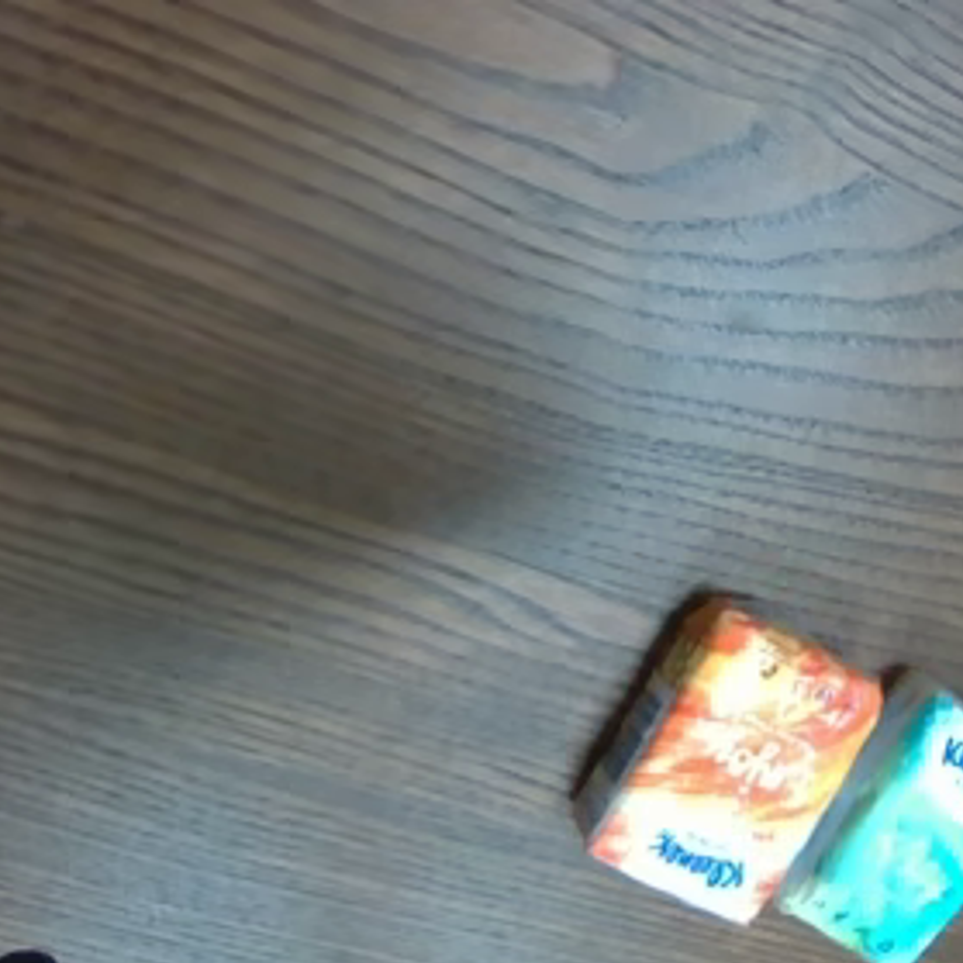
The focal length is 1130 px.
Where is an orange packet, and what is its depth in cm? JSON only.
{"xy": [747, 723], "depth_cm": 28.4}
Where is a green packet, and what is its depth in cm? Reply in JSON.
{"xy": [947, 795], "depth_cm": 29.8}
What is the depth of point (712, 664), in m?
0.279
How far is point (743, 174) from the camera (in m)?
0.268
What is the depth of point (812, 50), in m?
0.262
